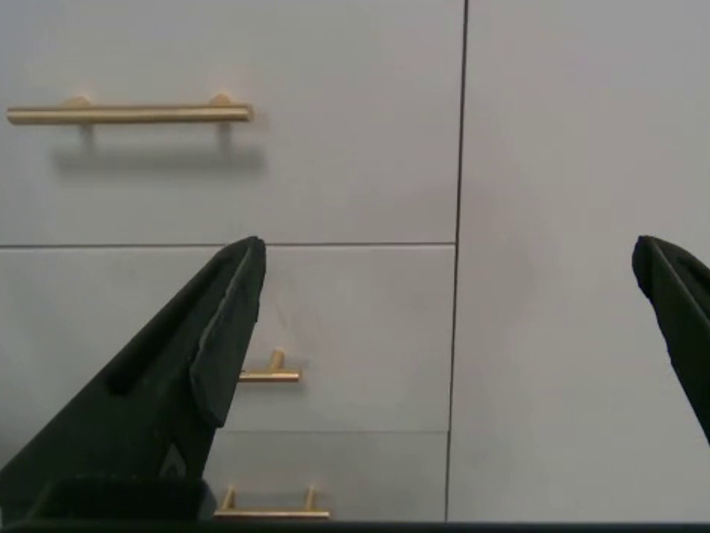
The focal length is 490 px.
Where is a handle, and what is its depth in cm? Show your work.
Position in the image: (75, 112)
Edge pixels: (8, 110), (251, 108)
Span in the image = √((251 − 8)² + (110 − 108)²) = 243 px
Physical span ≈ 14.7 cm
Distance from the camera = focal length × physical span ÷ span in the image = 490 × 14.7 ÷ 243 = 29.6 cm
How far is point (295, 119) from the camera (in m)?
0.338
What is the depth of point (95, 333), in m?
0.427
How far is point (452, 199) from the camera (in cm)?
37.2
